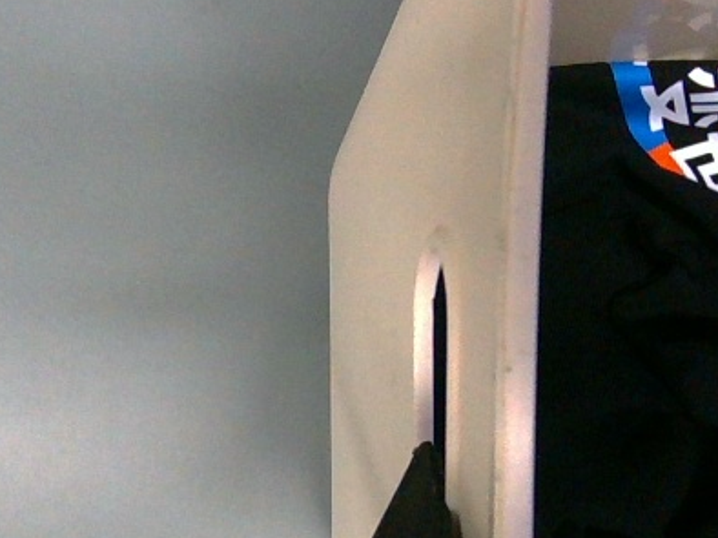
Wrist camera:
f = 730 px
Q: Give me the range from the camera to the slot handle at pixel (430, 340). Answer in a sentence.
A: The camera is 11.3 cm from the slot handle at pixel (430, 340).
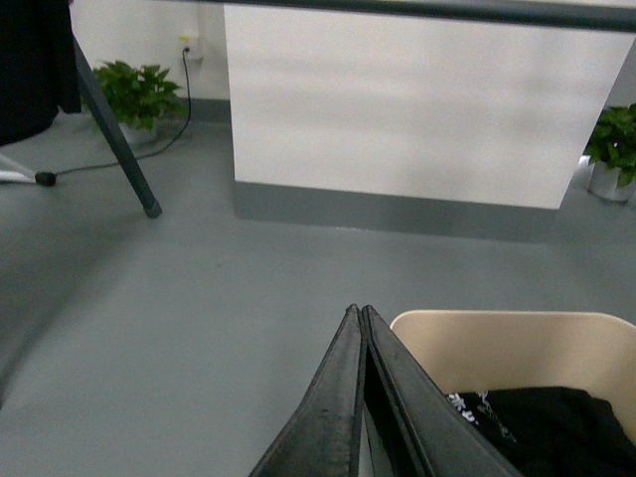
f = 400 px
Q: Give me the range from the camera to the point at (604, 321). Answer in a sentence.
A: The camera is 56.8 cm from the point at (604, 321).
